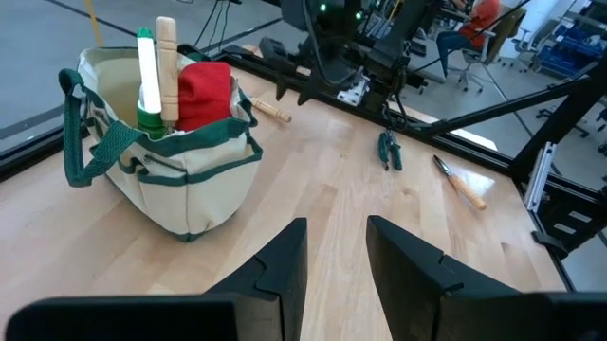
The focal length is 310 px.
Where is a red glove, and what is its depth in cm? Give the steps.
Pixel: (205, 90)
Opposite edges: (178, 94), (230, 98)
Apparent size = sqrt((230 - 178)^2 + (98 - 94)^2) = 52 px
Actual size ≈ 5.1 cm
Distance = focal length * actual size / apparent size = 310 * 5.1 / 52 = 30.4 cm
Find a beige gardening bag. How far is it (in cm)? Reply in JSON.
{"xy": [171, 162], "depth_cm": 25.8}
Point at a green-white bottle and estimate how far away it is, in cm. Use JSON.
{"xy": [145, 80], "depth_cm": 28.2}
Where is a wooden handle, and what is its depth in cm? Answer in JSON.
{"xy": [167, 52], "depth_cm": 27.9}
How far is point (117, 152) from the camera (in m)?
0.213
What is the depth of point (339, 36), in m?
0.462
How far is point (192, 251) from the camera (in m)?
0.330
